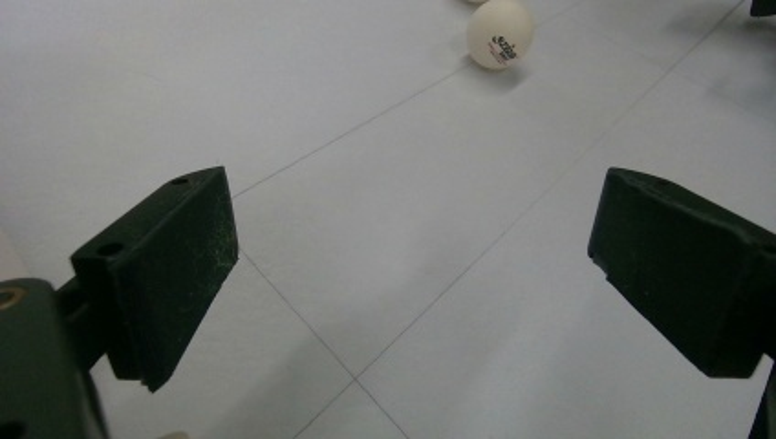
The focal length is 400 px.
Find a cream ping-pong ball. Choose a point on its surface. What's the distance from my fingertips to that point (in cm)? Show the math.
Where the fingertips would meet: at (405, 202), depth ≈ 10.8 cm
Cream ping-pong ball: at (500, 32), depth ≈ 22.6 cm
Ahead = object depth - fingertip depth = 22.6 - 10.8 = 11.8 cm
Right of the fingertips ≈ 6.0 cm
Down from the fingertips ≈ -10.3 cm
Straight-line distance = √(ahead² + right² + down²) = √(11.8² + 6.0² + (-10.3)²) = 16.8 cm
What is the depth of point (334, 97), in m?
0.218
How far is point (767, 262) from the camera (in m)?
0.059
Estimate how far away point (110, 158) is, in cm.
17.7
